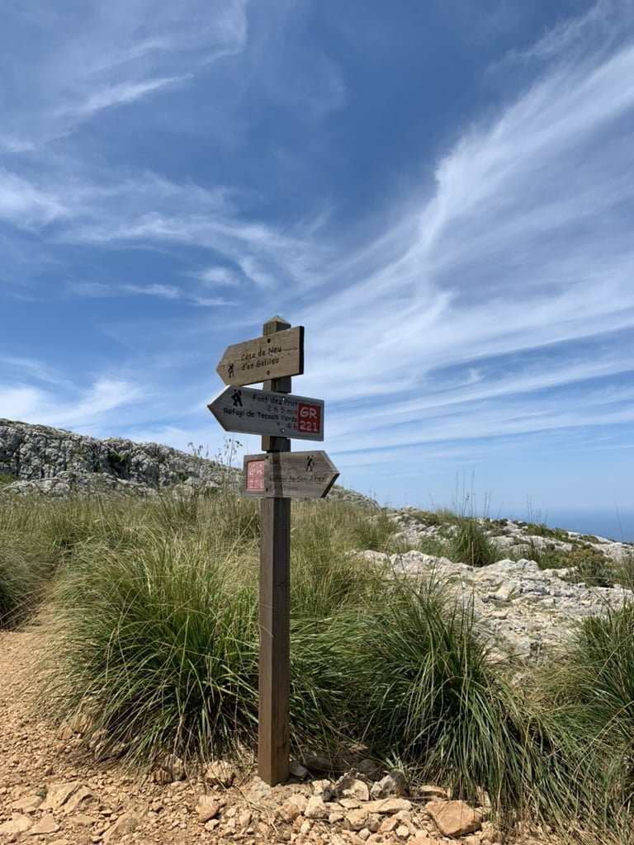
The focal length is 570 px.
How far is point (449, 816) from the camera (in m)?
2.852
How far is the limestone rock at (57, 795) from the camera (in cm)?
295.0
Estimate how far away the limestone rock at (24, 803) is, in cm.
287.9
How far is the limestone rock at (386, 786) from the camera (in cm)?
301.4
